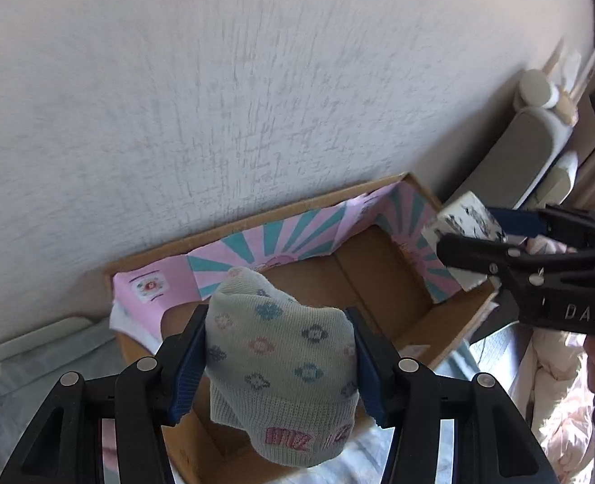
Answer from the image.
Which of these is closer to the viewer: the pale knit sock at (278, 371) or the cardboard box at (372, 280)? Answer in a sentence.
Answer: The pale knit sock is nearer.
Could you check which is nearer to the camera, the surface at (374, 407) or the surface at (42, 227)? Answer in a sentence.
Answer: The closer one is the surface at (374, 407).
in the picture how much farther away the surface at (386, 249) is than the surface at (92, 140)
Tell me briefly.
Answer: Around 236 mm, I think.
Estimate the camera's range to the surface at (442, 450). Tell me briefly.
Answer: About 215 mm.
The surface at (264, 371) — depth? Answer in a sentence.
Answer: The depth is 91 mm.
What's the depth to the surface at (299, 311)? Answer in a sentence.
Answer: It's roughly 103 mm from the lens.
